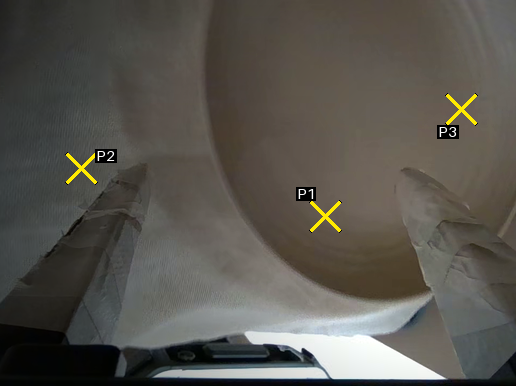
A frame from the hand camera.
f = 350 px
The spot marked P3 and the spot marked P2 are twenty-one centimetres apart.
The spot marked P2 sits twelve centimetres from the camera.
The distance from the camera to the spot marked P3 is twenty-one centimetres.
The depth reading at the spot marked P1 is eighteen centimetres.
